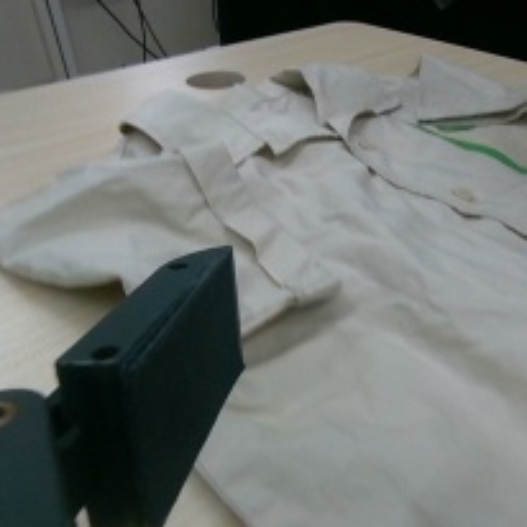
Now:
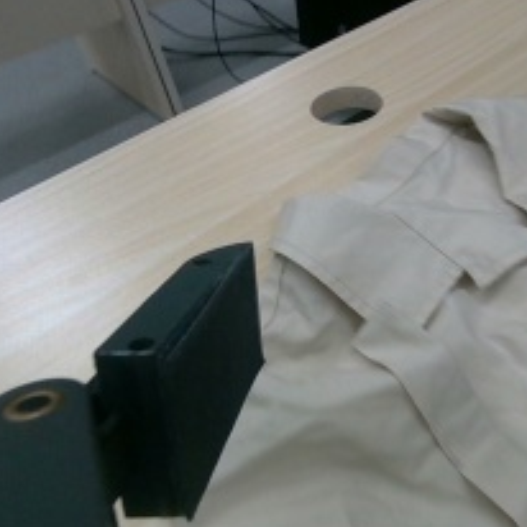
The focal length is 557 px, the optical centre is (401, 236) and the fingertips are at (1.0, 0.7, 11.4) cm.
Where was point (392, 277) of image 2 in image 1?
[209, 142]
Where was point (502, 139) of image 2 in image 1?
[322, 87]
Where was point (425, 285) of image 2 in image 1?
[234, 149]
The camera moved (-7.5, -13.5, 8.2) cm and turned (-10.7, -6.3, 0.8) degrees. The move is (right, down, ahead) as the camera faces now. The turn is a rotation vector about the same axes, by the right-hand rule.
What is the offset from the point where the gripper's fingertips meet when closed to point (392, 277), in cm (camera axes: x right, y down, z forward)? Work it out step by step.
Match in image 1: (209, 142)
Lens distortion: small
Without the rotation = (209, 142) rotated by (10.7, 6.3, -0.8) degrees = (266, 37)
Shift in y = 37 - 277 = -240 px
Pixels from centre = 37 - 236 = -199 px
Depth = (focal length × move down - pixels from centre × move ahead) / shift = (557 × (-13.5) - (-199) × 8.2) / (-240) = (-7519.5 - (-1631.8)) / (-240) = -5887.7 / (-240) = 24.5 cm
Right of the camera = (x - centre x) × depth / focal length = (392 - 401) × 24.5 / 557 = -0.4 cm
Down from the camera = (y - centre y) × depth / focal length = (277 - 236) × 24.5 / 557 = 1.8 cm
From the fingertips = (right, down, depth) - fingertips = (-0.4, 1.8, 24.5) - (1.0, 0.7, 11.4) = (-1.4, 1.1, 13.1) cm
Between the fingers? no
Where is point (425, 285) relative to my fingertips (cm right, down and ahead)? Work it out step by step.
Match in image 1: (234, 149)
Lens distortion: small
Without the rotation = (234, 149) rotated by (10.7, 6.3, -0.8) degrees = (291, 44)
Shift in y = 44 - 285 = -241 px
Pixels from centre = 44 - 236 = -192 px
Depth = (focal length × move down - pixels from centre × move ahead) / shift = (557 × (-13.5) - (-192) × 8.2) / (-241) = (-7519.5 - (-1574.4)) / (-241) = -5945.1 / (-241) = 24.7 cm
Right of the camera = (x - centre x) × depth / focal length = (425 - 401) × 24.7 / 557 = 1.1 cm
Down from the camera = (y - centre y) × depth / focal length = (285 - 236) × 24.7 / 557 = 2.2 cm
From the fingertips = (right, down, depth) - fingertips = (1.1, 2.2, 24.7) - (1.0, 0.7, 11.4) = (0.1, 1.5, 13.3) cm
Between the fingers? no
